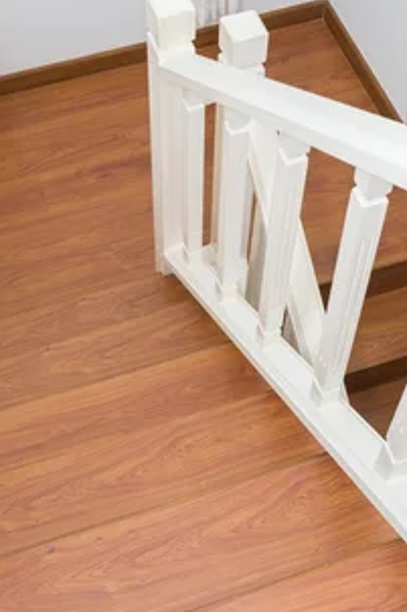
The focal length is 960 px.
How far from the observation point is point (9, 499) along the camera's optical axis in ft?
6.66

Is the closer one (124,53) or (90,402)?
(90,402)

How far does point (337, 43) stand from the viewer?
139 inches

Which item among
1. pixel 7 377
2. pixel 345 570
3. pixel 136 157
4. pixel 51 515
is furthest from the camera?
pixel 136 157

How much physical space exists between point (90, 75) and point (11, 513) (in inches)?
75.7

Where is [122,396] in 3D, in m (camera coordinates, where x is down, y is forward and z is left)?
(0.21, 2.28, 0.19)

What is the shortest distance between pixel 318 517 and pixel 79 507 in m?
0.52

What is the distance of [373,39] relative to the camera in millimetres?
3277

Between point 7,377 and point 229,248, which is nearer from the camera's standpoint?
point 229,248

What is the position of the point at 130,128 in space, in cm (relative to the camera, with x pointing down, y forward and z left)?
(-61, 333, 25)

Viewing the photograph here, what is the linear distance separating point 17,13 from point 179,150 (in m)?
1.32

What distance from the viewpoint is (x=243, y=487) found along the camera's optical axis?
6.25 feet

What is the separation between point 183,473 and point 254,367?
13.3 inches

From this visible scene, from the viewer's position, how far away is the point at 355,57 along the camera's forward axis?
3410mm

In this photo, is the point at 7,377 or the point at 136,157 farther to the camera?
the point at 136,157

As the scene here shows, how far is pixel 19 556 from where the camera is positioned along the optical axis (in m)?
1.85

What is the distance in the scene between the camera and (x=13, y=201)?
10.3 feet

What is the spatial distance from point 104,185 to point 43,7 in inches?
25.4

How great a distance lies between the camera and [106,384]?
2.31 metres

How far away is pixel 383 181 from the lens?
53.2 inches

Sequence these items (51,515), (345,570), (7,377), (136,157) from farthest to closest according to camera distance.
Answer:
(136,157)
(7,377)
(51,515)
(345,570)

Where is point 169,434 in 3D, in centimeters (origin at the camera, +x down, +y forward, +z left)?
(28, 213, 8)

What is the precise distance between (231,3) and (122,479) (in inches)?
75.8
